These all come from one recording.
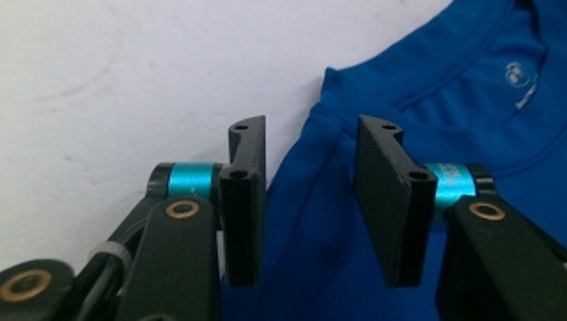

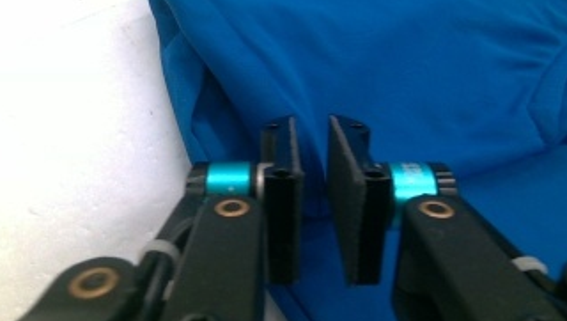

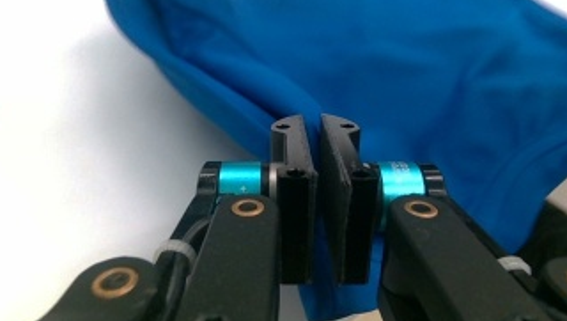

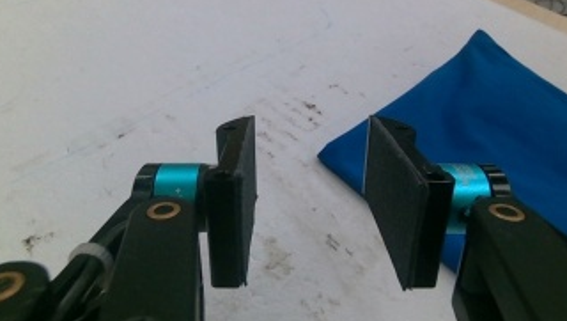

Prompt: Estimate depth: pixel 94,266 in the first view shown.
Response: Roughly 2.5 inches

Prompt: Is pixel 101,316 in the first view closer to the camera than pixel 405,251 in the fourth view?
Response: Yes

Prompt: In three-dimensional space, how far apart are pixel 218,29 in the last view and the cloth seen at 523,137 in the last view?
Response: Roughly 9.7 inches

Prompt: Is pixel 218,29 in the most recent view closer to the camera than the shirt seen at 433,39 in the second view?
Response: No

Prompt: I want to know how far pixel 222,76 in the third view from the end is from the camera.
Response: Roughly 4.3 inches

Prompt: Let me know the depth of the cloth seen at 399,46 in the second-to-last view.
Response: Roughly 9.6 inches

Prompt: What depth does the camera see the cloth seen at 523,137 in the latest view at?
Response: Roughly 10.5 inches

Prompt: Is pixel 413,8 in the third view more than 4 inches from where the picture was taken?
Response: Yes

